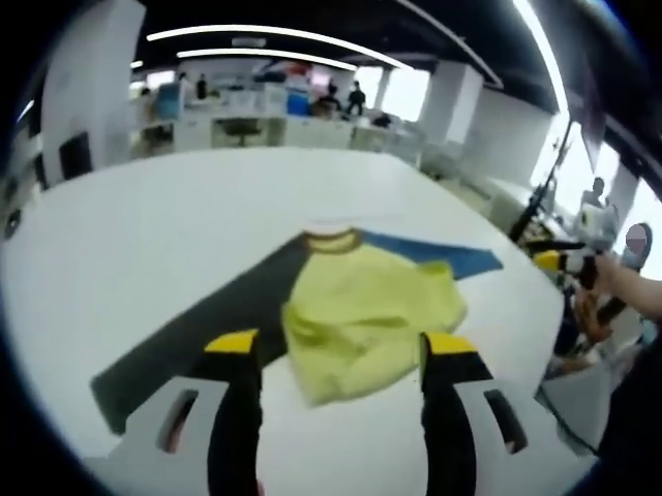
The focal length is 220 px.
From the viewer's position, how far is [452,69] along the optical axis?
2.893 meters

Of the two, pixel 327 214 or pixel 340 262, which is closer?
pixel 340 262

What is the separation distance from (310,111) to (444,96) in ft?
10.023

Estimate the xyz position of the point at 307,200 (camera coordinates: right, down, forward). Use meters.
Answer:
(-0.081, -0.106, 0.556)

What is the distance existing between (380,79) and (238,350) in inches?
260.34

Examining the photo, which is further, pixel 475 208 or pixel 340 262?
pixel 475 208

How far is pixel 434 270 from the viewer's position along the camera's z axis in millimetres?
395

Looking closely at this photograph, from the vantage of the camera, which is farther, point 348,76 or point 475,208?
point 348,76

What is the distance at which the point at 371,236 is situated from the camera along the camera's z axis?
19.27 inches

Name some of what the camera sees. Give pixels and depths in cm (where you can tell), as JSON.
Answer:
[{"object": "person", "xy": [631, 310]}, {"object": "blue sleeve", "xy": [455, 256], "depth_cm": 49.4}, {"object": "white table", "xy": [124, 217]}, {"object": "dark grey sleeve", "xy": [191, 336], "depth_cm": 21.8}]

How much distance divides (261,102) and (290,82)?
4.181 metres

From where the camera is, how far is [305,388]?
213 millimetres

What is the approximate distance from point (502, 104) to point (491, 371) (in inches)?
209.98

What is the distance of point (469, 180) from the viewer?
4.283 m

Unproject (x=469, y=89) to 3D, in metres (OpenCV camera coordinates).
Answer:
(2.553, -3.011, 2.972)

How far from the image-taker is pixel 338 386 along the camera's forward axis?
8.26 inches

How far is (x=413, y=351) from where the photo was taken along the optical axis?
0.274 m

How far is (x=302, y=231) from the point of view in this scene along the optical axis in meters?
0.437
